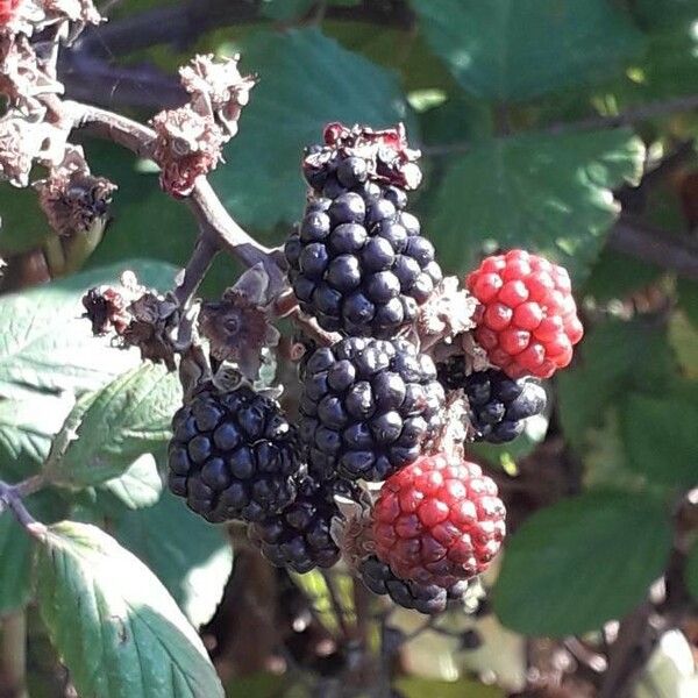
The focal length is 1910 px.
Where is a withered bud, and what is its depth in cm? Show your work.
Pixel: (241, 322)
Opposite edges: (234, 361), (251, 268)
Apparent size = √((251 − 234)² + (361 − 268)²) = 95 px
Physical size ≈ 1.0 cm
Distance = focal length × physical size ÷ apparent size = 1910 × 1.0 ÷ 95 = 20.1 cm
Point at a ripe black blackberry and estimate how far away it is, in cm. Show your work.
Pixel: (360, 239)
Opposite edges: (355, 129), (364, 334)
Apparent size = √((364 − 355)² + (334 − 129)²) = 205 px
Physical size ≈ 2.2 cm
Distance = focal length × physical size ÷ apparent size = 1910 × 2.2 ÷ 205 = 20.5 cm
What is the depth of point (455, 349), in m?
0.218
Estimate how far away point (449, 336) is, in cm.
21.5
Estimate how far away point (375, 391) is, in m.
0.202
